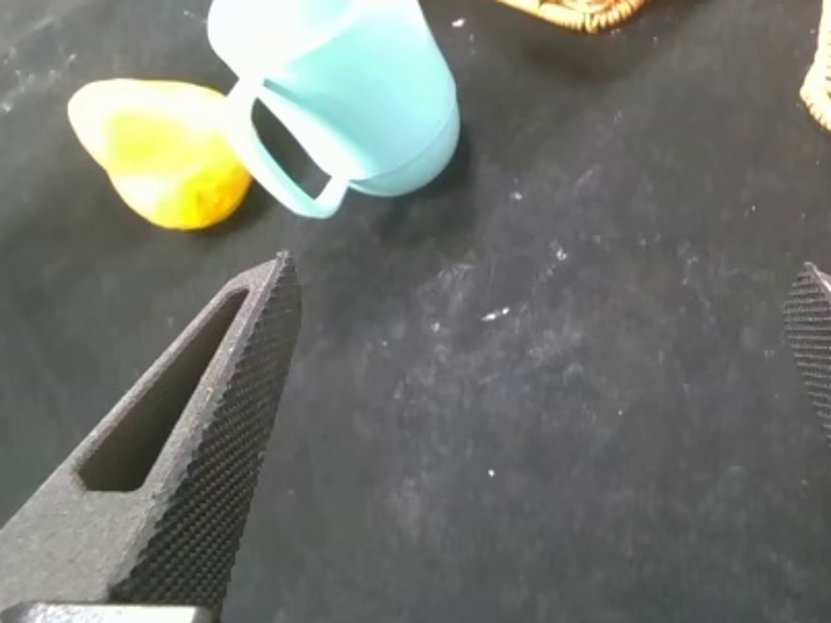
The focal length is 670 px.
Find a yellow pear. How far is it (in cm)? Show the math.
Location: (147, 122)
Edges: (137, 80), (185, 228)
Size in the image = √((185 - 137)² + (228 - 80)²) = 156 px
True size ≈ 7.0 cm
Distance from the camera = focal length × true size / size in the image = 670 × 7.0 / 156 = 30.1 cm
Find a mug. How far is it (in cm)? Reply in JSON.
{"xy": [320, 38], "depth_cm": 23.5}
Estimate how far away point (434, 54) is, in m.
0.284
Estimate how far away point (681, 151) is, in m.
0.280
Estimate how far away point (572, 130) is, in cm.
30.4
